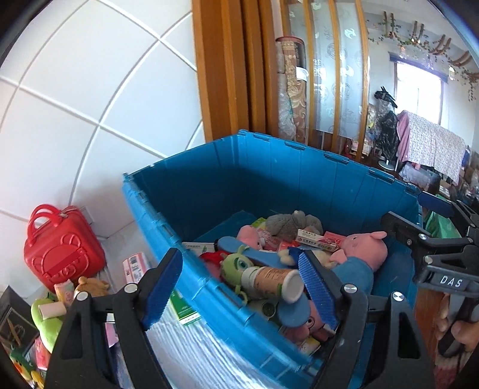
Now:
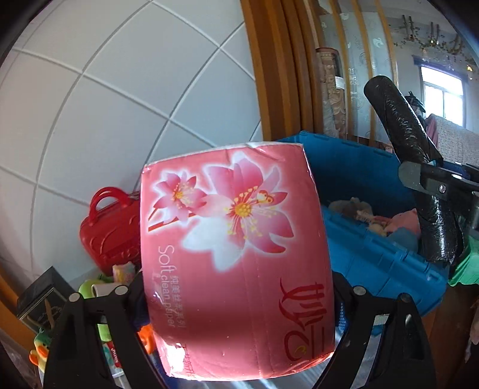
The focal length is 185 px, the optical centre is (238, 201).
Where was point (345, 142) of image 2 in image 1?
[289, 144]
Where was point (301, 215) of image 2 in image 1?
moved
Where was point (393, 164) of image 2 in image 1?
[350, 171]
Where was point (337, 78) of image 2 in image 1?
[298, 69]
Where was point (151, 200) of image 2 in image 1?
moved
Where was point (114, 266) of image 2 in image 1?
[55, 286]
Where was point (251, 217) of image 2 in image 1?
out of view
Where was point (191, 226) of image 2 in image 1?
moved
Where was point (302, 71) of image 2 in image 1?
[254, 61]
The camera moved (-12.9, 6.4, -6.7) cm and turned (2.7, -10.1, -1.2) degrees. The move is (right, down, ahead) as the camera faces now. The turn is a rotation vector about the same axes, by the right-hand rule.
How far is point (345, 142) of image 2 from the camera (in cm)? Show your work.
Match in image 1: (289, 144)
Lens distortion: too large to triangulate
Depth by eye ≈ 49.9 cm
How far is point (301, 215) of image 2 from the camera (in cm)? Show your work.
Match in image 1: it moved, so can't triangulate
Depth by eye ≈ 8.2 cm
